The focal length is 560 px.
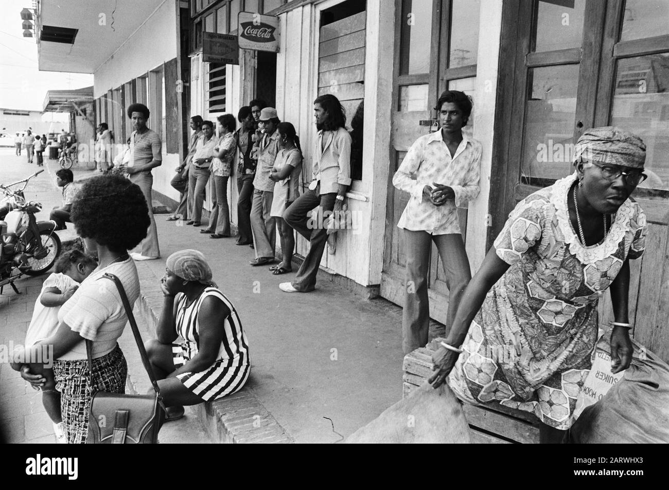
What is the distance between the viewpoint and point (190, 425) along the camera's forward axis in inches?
139

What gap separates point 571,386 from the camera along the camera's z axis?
211 centimetres

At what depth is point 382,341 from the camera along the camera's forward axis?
168 inches

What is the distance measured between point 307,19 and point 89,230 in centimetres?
451

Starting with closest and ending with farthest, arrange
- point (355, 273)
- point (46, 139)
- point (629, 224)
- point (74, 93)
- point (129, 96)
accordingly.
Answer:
point (629, 224), point (355, 273), point (129, 96), point (74, 93), point (46, 139)

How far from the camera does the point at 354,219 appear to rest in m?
5.41

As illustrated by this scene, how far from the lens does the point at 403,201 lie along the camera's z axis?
4.88 m

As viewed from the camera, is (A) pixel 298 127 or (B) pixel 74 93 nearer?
(A) pixel 298 127

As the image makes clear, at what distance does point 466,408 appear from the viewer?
2566 millimetres

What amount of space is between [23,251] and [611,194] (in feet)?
21.1

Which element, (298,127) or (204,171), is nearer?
(298,127)

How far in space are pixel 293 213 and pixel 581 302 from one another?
3798 mm

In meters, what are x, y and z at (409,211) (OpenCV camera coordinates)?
(0.49, -0.22, 3.67)

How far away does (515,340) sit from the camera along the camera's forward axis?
2.12 meters

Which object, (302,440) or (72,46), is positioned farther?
(72,46)

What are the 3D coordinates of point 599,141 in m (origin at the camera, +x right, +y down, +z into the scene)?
(0.90, -0.35, 1.90)

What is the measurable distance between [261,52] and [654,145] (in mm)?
5959

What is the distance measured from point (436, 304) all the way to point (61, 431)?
9.21ft

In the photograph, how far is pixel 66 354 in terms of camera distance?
94.5 inches

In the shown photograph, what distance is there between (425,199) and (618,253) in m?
1.68

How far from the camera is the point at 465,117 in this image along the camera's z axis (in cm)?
360

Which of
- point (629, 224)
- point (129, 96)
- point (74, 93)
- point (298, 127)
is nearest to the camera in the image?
point (629, 224)

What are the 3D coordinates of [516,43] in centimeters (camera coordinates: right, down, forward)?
(120, -133, 368)
